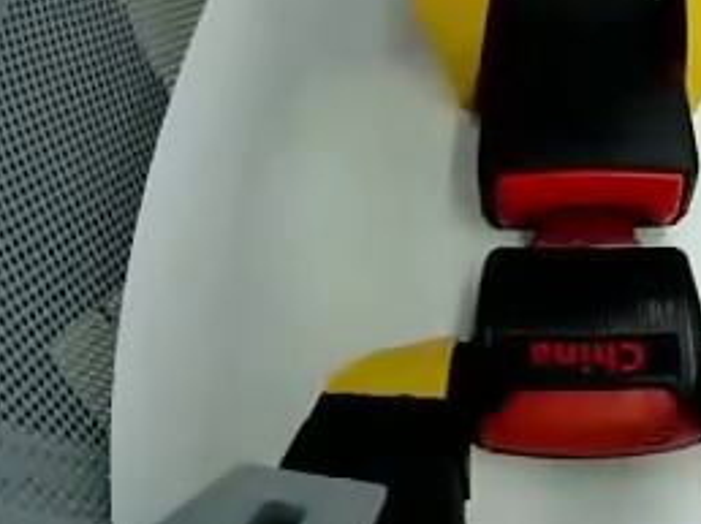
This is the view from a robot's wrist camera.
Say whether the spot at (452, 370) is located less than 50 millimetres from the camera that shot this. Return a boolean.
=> False
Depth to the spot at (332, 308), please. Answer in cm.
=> I'd say 15.0 centimetres.
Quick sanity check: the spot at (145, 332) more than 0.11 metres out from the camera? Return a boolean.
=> True
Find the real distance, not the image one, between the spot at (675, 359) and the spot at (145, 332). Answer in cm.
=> The distance is about 13.9 centimetres.
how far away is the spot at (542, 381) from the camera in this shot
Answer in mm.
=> Approximately 105 millimetres.
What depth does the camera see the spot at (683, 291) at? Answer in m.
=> Depth: 0.107 metres.
